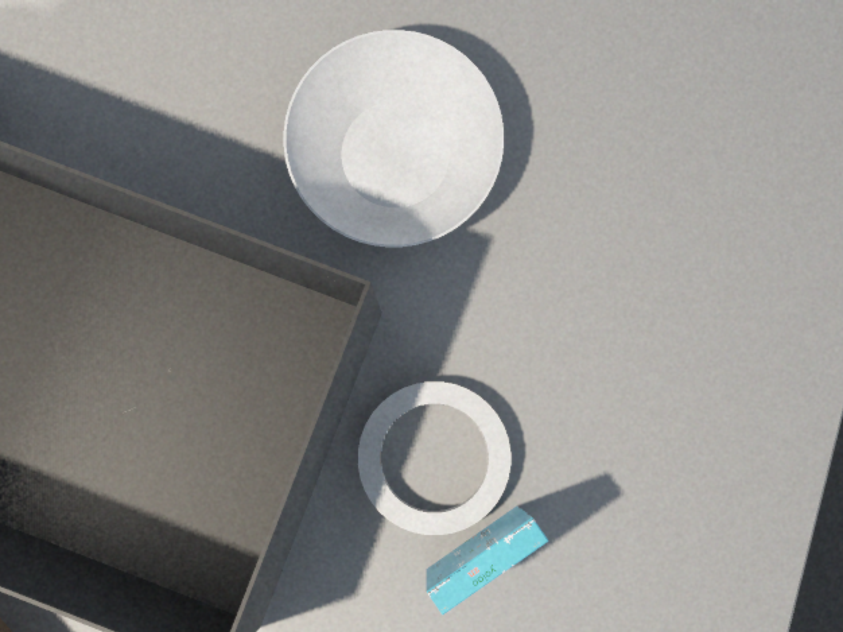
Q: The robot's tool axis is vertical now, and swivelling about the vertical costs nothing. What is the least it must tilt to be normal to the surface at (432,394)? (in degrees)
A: 0
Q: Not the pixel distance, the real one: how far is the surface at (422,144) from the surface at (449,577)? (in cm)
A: 31.9
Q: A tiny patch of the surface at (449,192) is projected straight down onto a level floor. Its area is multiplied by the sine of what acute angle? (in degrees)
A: 42
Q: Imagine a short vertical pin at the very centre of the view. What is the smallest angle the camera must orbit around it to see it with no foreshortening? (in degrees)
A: 84
